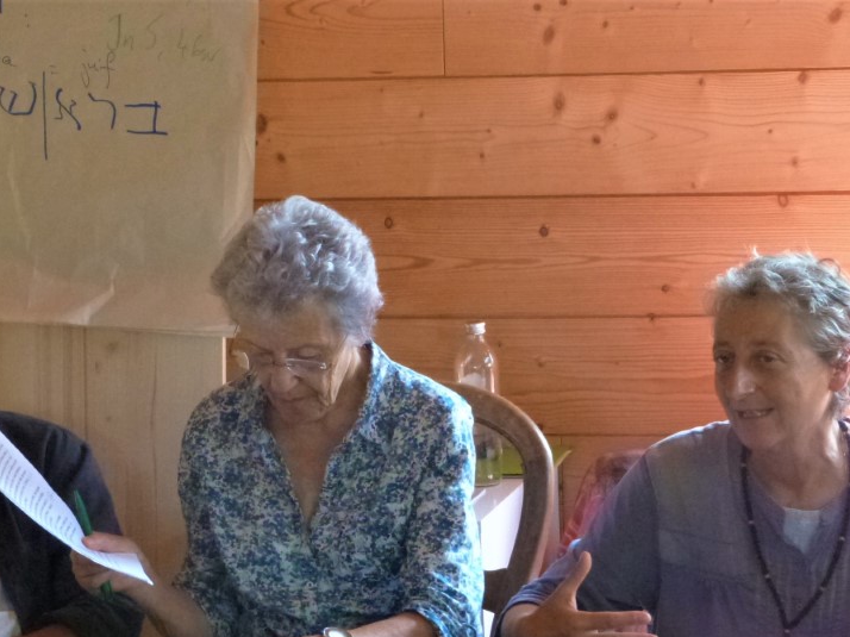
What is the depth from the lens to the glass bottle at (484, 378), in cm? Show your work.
Opposite edges: (469, 323), (490, 484)
Real size parallel to the image plane ≈ 23.0 cm
Size in the image = sqrt((490 - 469)^2 + (484 - 323)^2) = 162 px
Focal length ≈ 3490 px
Distance = focal length * real size / size in the image = 3490 * 23.0 / 162 = 495.5 cm
